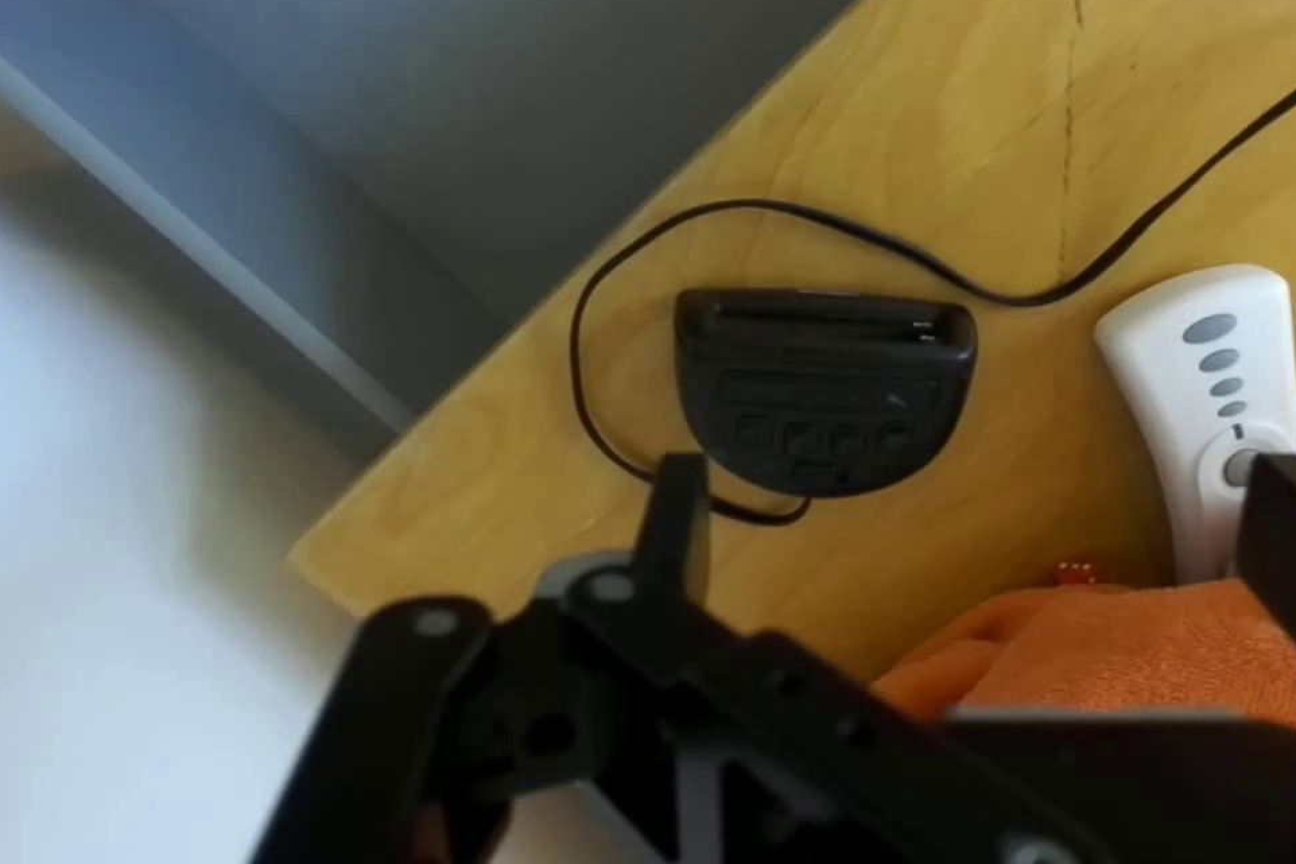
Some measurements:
the alarm clock est. width = 92 millimeters
the alarm clock at column 826, row 384 to the white remote-like gadget at column 1203, row 367 dist = 125 millimeters
